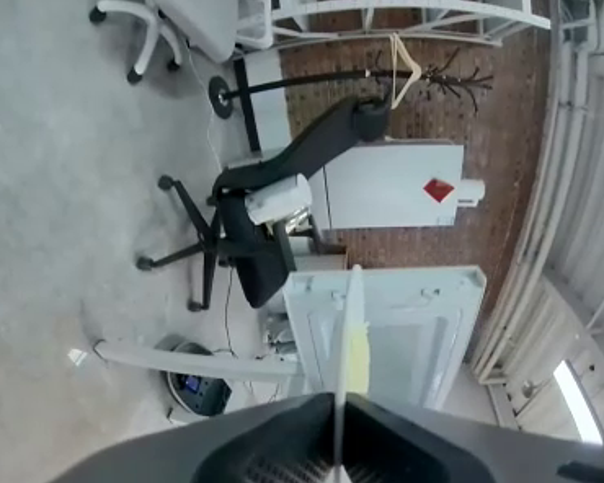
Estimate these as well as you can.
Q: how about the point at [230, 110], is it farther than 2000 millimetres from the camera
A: No.
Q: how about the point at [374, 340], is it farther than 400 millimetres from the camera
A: No.
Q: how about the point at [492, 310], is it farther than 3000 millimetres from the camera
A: No.
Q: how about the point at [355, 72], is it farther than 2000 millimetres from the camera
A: No.
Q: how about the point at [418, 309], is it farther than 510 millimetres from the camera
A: No.
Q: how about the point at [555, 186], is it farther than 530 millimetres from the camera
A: Yes.
